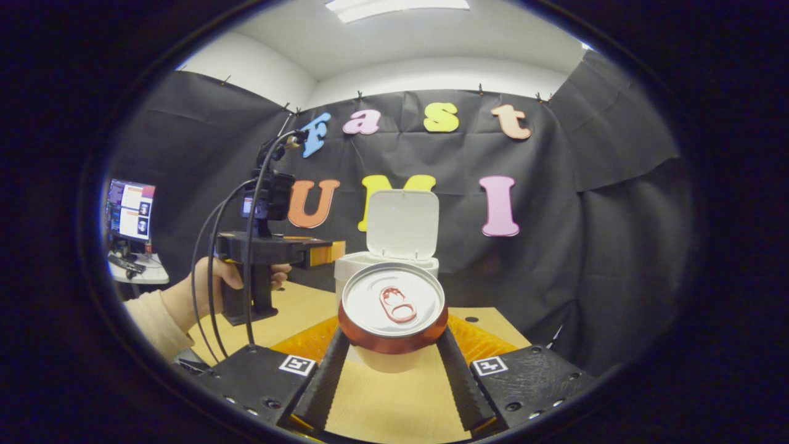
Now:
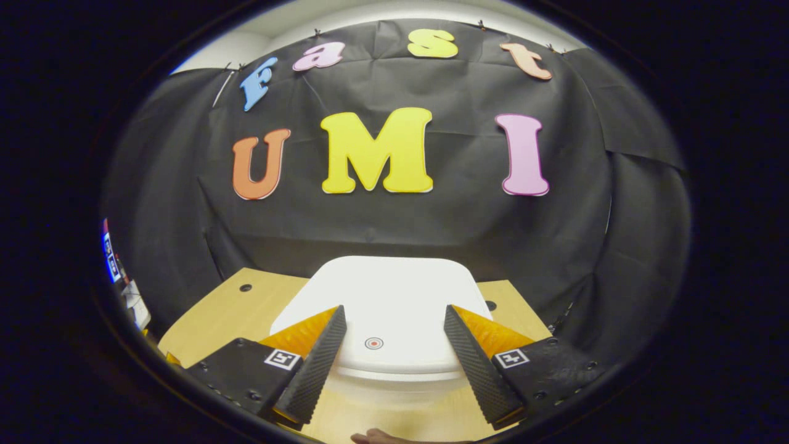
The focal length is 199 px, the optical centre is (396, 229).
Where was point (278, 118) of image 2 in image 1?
[330, 169]
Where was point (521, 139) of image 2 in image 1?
[497, 195]
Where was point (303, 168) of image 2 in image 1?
[346, 211]
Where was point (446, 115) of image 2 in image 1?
[446, 180]
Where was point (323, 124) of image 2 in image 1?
[363, 182]
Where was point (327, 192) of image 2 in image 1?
[360, 230]
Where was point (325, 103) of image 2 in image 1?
[366, 166]
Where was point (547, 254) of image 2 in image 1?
[526, 284]
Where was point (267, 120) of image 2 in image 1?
[321, 169]
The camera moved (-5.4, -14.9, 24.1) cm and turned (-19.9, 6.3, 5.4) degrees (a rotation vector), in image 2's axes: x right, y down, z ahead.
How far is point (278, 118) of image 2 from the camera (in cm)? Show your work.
Match in image 1: (330, 169)
Lens distortion: too large to triangulate
Estimated depth ≈ 52.6 cm
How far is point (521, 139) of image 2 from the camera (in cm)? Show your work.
Match in image 1: (497, 195)
Lens distortion: too large to triangulate
Estimated depth ≈ 45.8 cm
